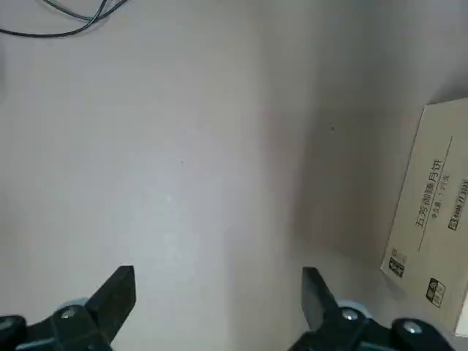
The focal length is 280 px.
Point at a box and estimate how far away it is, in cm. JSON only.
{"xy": [426, 252], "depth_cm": 45.7}
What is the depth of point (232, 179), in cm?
56.1
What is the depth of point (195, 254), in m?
0.58
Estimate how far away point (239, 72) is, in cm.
53.7
